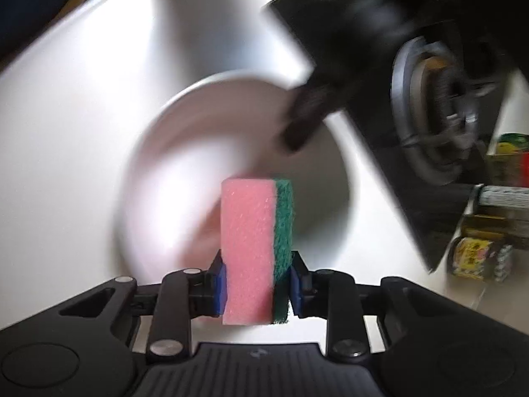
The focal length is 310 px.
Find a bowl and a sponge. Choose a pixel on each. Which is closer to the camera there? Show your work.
Bowl: at (191, 146), depth: about 22.2 cm
Sponge: at (250, 231), depth: about 11.9 cm
Comparison: 11.9 < 22.2
Closer to the camera: sponge
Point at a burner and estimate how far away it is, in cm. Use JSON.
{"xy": [442, 100], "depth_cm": 31.7}
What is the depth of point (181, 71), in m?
0.221
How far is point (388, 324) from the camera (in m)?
0.074
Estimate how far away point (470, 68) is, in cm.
43.4
